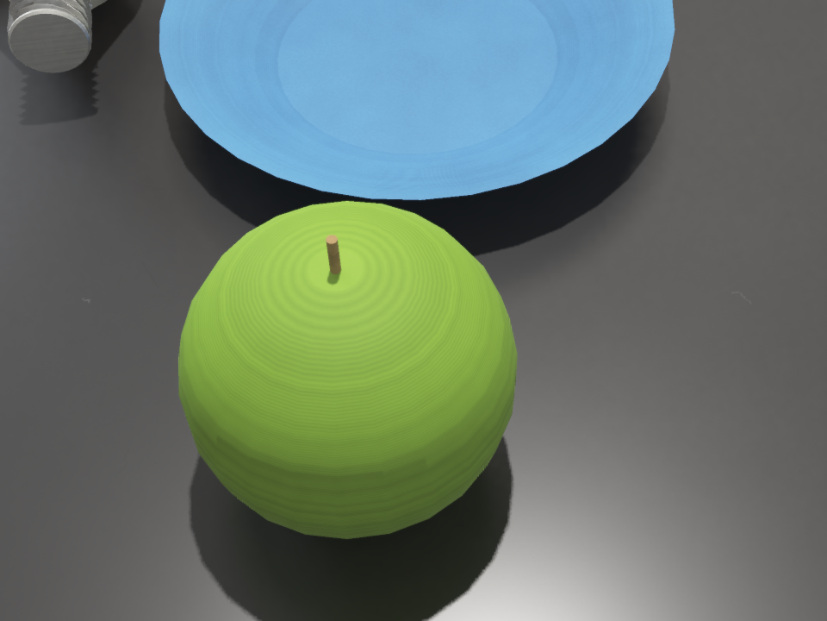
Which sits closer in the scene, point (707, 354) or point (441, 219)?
point (707, 354)

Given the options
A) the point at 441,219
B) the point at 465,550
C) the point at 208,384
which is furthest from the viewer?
the point at 441,219

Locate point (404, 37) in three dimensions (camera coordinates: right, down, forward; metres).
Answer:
(-0.003, -0.092, 0.429)

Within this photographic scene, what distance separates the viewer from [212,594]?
311 mm

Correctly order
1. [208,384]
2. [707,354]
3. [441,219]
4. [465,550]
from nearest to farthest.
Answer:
[208,384]
[465,550]
[707,354]
[441,219]

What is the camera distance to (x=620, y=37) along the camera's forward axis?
410 millimetres

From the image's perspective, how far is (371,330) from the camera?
26.8 cm

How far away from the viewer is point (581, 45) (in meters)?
0.42

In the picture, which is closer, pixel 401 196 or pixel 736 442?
pixel 736 442

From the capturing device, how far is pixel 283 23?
0.43 meters

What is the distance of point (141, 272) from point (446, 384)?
0.452 feet

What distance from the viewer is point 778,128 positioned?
1.319 ft

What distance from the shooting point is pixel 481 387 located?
0.28m

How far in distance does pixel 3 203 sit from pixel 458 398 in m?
0.19

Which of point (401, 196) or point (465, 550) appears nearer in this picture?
point (465, 550)

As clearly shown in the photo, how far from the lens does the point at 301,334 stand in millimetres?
269

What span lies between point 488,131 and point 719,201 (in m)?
0.07

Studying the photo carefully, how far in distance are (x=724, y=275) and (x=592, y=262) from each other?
1.50 inches

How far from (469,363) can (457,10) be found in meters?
0.20

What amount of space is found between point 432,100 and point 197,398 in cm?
16.4

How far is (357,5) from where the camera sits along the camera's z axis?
1.444 ft

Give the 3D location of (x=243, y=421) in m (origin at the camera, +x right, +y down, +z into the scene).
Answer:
(-0.037, 0.024, 0.273)

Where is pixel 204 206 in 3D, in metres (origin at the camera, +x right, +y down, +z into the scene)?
(-0.064, -0.032, 0.390)
